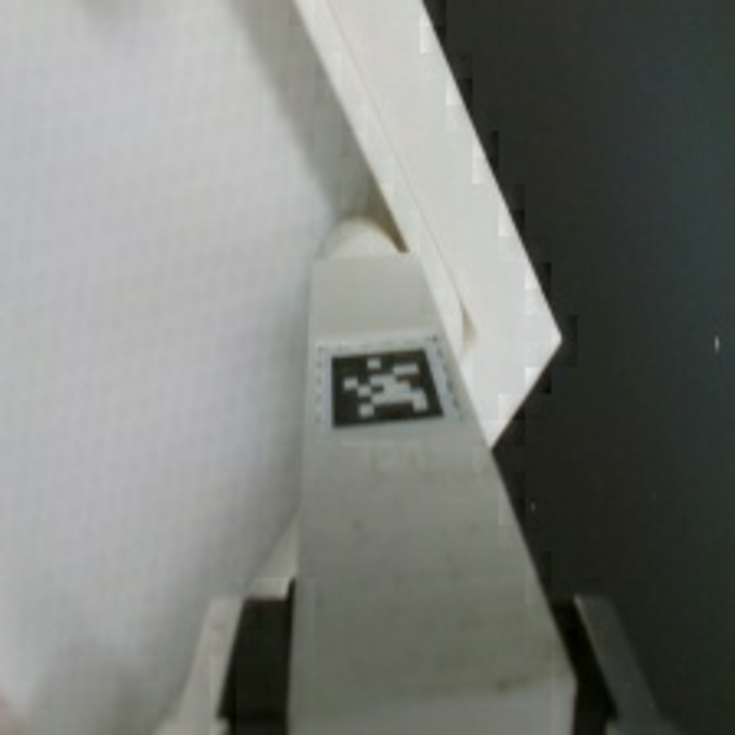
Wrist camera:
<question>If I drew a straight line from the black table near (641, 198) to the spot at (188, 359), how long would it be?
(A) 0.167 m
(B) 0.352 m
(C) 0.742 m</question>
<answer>A</answer>
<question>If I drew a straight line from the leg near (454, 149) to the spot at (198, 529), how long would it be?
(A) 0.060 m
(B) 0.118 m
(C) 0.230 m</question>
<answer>B</answer>
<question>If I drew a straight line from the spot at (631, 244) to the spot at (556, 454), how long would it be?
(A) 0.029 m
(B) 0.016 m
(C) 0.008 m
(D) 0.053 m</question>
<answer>D</answer>
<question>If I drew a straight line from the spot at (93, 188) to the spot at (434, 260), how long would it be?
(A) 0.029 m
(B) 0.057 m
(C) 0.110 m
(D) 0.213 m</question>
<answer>C</answer>
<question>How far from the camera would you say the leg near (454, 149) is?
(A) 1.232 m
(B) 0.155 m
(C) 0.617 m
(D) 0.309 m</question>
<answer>B</answer>
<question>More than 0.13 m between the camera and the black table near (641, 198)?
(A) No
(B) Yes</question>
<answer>B</answer>
